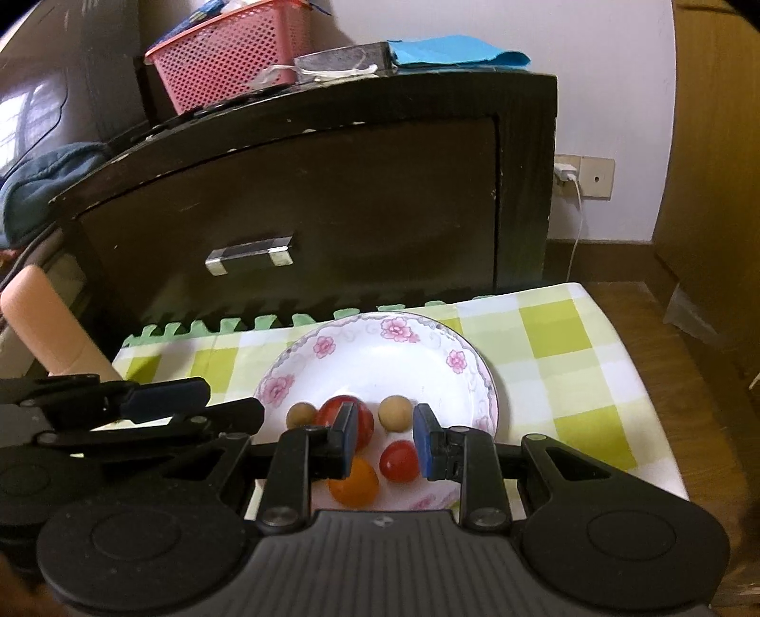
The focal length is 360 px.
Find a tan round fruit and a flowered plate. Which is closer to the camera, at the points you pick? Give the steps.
Tan round fruit: at (395, 413), depth: about 24.4 cm
Flowered plate: at (428, 342), depth: about 28.7 cm
Depths: 24.4 < 28.7
Answer: tan round fruit
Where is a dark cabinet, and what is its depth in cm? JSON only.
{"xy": [361, 200], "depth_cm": 28.1}
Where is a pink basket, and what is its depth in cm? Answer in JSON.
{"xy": [233, 52], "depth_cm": 35.7}
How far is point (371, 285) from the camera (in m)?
0.344
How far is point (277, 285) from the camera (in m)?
0.350
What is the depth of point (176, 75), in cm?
36.8
